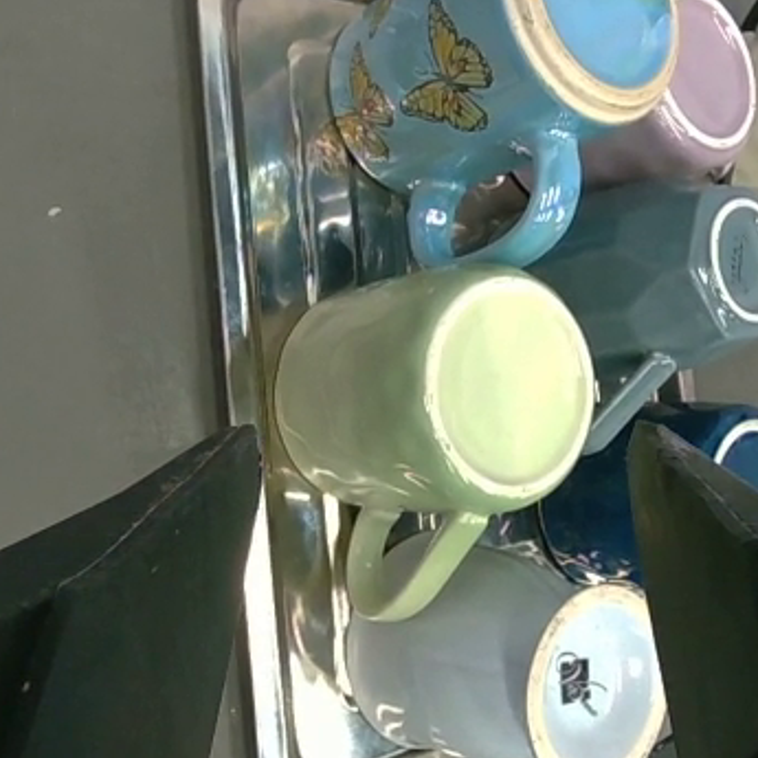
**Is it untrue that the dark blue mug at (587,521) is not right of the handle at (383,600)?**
Yes

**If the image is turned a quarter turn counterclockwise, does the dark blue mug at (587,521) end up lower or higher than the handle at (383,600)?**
Higher

